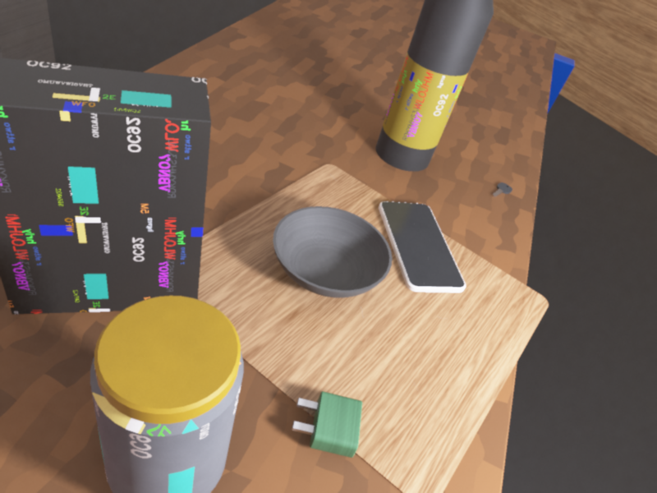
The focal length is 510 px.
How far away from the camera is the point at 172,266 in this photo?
0.457 metres

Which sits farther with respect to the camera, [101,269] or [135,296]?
[135,296]

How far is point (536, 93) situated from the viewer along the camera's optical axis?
1115mm

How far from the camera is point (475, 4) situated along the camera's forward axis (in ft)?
2.025

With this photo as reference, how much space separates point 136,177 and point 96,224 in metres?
0.057

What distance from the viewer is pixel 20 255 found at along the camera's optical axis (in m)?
0.412

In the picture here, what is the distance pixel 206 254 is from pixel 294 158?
23.4cm

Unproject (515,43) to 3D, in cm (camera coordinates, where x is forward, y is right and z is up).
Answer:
(133.0, 48.3, 52.6)

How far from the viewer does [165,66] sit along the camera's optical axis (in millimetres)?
838

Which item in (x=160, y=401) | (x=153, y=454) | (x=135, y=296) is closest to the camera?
(x=160, y=401)

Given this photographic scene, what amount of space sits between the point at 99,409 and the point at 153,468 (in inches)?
2.09

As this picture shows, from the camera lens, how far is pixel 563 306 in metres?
1.852

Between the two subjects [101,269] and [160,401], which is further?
[101,269]

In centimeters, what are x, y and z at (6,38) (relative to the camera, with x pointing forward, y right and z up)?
(194.4, -121.8, 78.7)

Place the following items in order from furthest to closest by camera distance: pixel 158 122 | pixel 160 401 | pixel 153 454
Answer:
1. pixel 158 122
2. pixel 153 454
3. pixel 160 401

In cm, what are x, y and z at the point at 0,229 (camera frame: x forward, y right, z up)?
(39.0, -24.9, 1.3)

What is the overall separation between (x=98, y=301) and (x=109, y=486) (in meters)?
0.165

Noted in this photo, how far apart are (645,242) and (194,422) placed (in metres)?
2.479

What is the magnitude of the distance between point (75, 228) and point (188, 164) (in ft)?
0.351

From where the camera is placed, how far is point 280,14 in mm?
1113

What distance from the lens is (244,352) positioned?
48.3 centimetres

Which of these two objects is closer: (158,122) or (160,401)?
(160,401)

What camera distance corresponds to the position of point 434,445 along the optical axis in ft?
1.499
